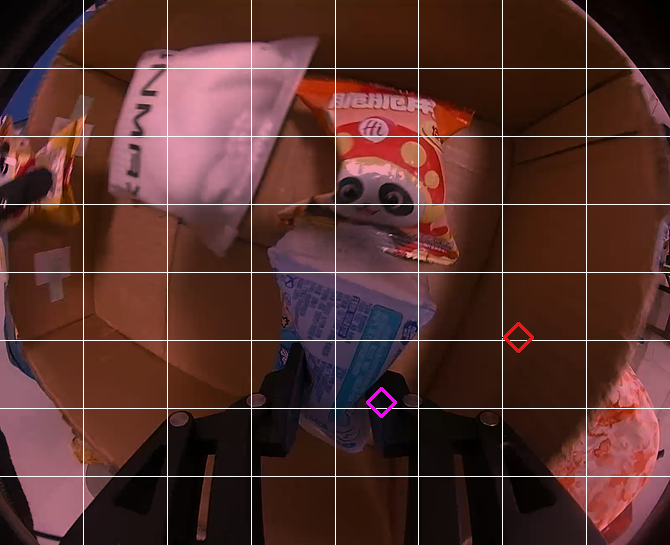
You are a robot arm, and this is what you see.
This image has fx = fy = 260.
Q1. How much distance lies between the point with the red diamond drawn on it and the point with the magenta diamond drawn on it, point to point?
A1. 67 millimeters

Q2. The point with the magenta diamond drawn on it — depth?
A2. 76 millimeters

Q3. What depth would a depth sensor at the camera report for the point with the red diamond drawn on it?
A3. 90 millimeters

